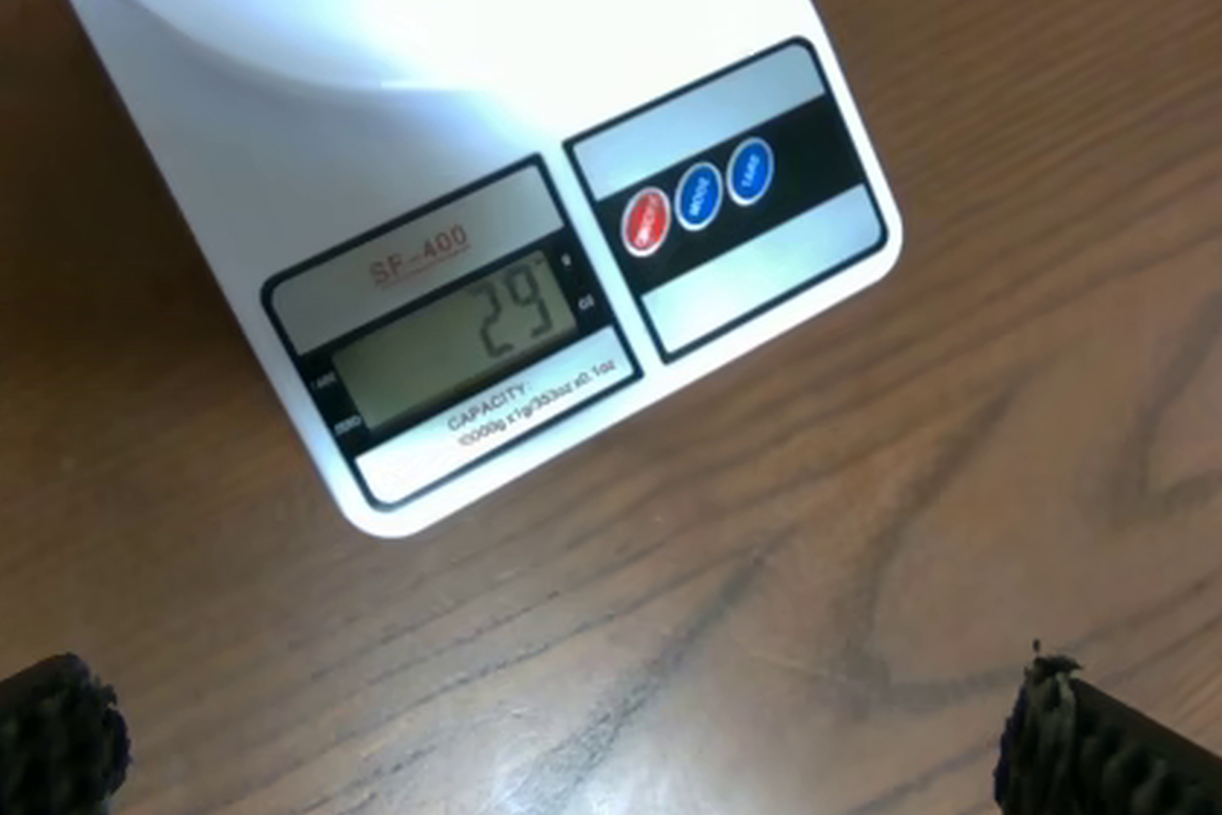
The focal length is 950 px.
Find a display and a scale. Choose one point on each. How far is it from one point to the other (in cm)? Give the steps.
Display: pixel (466, 336), depth ≈ 20.6 cm
Scale: pixel (519, 164), depth ≈ 20.8 cm
Difference across the image ≈ 4.0 cm
Depth difference = 20.8 - 20.6 = 0.2 cm
Distance = sqrt(difference across the image^2 + depth difference^2) = sqrt(4.0^2 + 0.2^2) = 4.0 cm
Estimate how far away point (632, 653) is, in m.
0.229
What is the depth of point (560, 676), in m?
0.225
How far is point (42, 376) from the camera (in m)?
0.204
